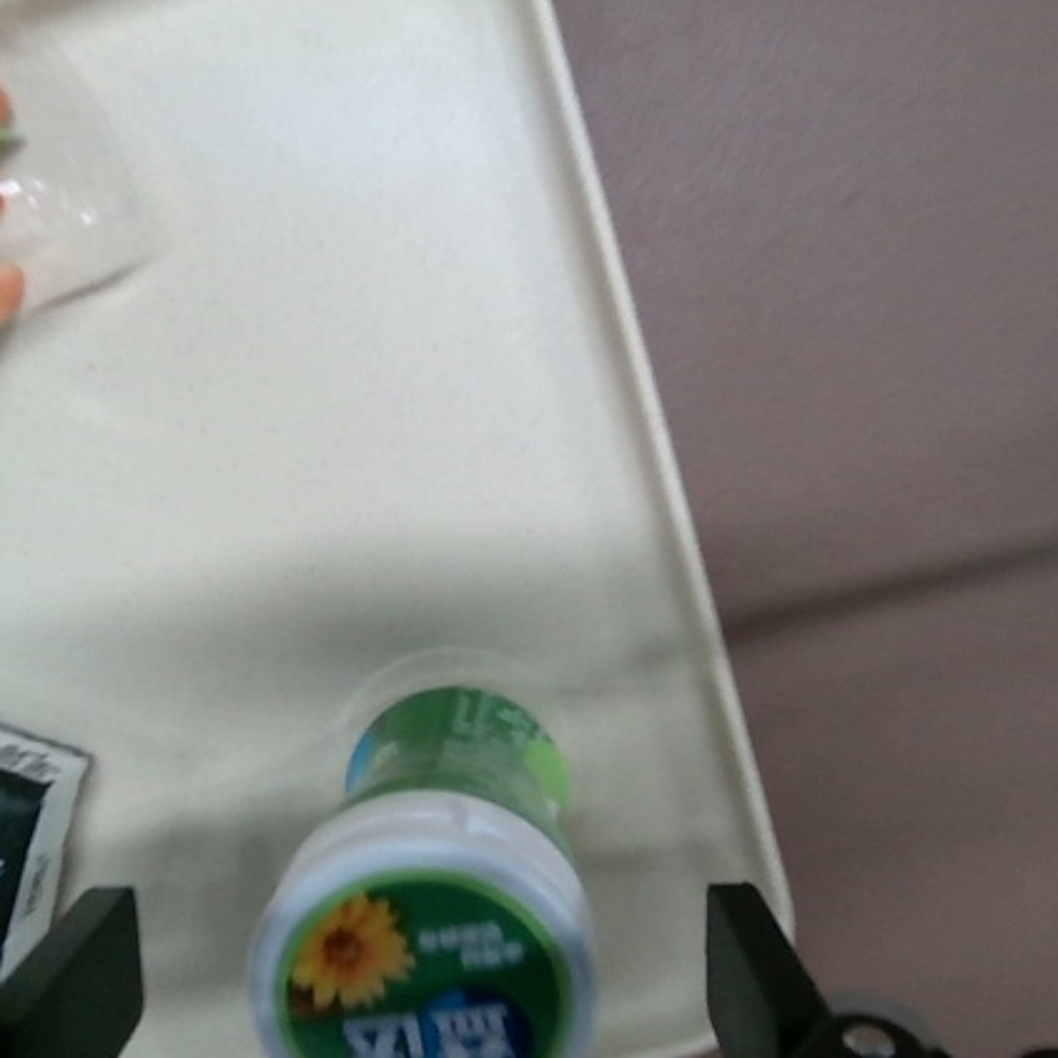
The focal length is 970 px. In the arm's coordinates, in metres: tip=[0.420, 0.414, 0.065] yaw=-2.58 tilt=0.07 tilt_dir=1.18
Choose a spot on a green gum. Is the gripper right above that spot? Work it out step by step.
Green gum: at (424, 961)
Going straight down, the gripper lands at: (431, 895)
Error right in the image: about 0.000 m
Error up in the image: about -0.005 m
Image right, in the arm's axes = (cos(yaw), sin(yaw)) = (cos(-2.58), sin(-2.58)) = (-0.846, -0.533)
Image up, in the arm's axes = (-sin(yaw), cos(yaw)) = (0.533, -0.846)
Move = error right * image right + error up * image up = 0.000 * (-0.846, -0.533) + (-0.005) * (0.533, -0.846) = (-0.003, 0.004) m
Goal = tip + move = (0.420, 0.414) + (-0.003, 0.004) = (0.417, 0.418) m
Distance to move = sqrt((-0.003)^2 + 0.004^2) = 0.005 m
Lined up (within 0.02 m)? 0.005 < 0.02, so yes
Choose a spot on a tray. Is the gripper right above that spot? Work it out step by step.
Tray: at (384, 439)
Going straight down, the gripper lands at: (431, 895)
Error right in the image: about -0.017 m
Error up in the image: about 0.069 m
Image right, in the arm's axes = (cos(yaw), sin(yaw)) = (cos(-2.58), sin(-2.58)) = (-0.846, -0.533)
Image up, in the arm's axes = (-sin(yaw), cos(yaw)) = (0.533, -0.846)
Move = error right * image right + error up * image up = -0.017 * (-0.846, -0.533) + 0.069 * (0.533, -0.846) = (0.051, -0.049) m
Goal = tip + move = (0.420, 0.414) + (0.051, -0.049) = (0.471, 0.365) m
Distance to move = sqrt(0.051^2 + (-0.049)^2) = 0.071 m
Lined up (within 0.02 m)? 0.071 >= 0.02, so no
